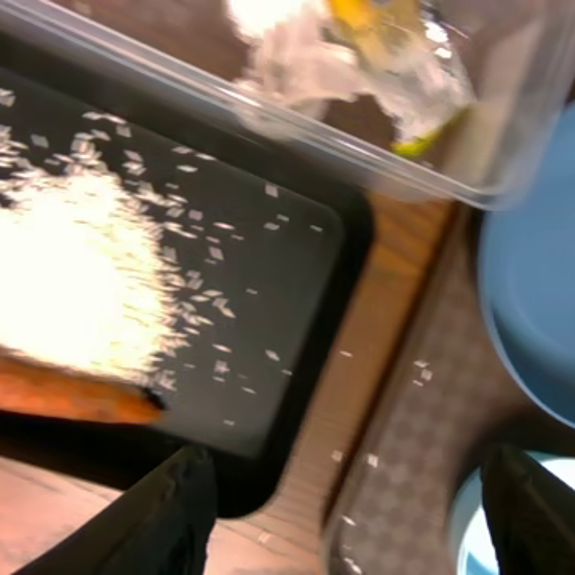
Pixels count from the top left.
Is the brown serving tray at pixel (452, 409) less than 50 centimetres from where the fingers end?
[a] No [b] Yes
[b] Yes

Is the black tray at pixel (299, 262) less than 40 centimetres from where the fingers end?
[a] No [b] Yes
[b] Yes

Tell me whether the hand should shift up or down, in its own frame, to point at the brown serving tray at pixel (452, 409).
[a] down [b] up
[a] down

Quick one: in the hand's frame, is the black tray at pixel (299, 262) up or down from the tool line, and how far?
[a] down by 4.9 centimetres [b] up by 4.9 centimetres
[a] down by 4.9 centimetres

